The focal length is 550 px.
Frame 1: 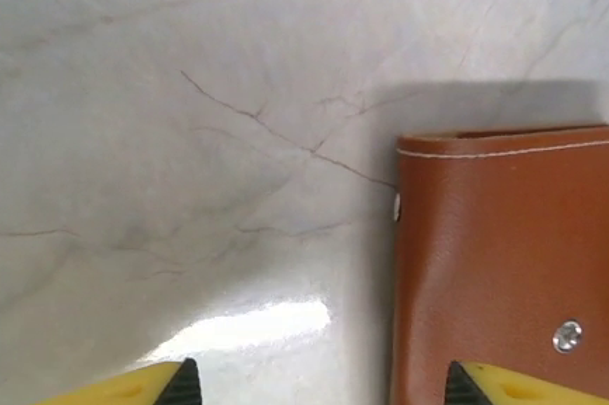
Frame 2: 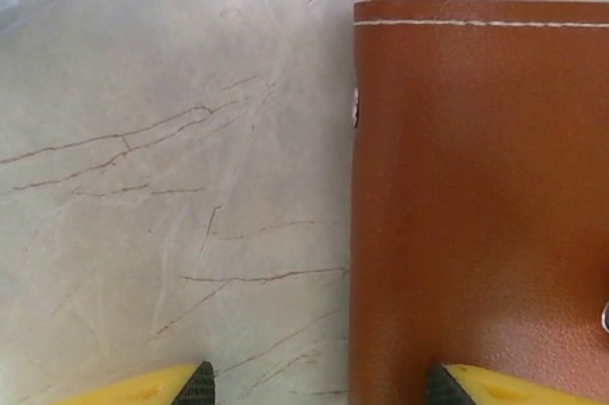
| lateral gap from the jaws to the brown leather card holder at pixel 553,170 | Right: 1.4 inches |
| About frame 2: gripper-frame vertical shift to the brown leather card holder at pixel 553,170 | Up: 1.5 inches |
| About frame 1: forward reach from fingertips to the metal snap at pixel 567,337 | 1.5 inches |
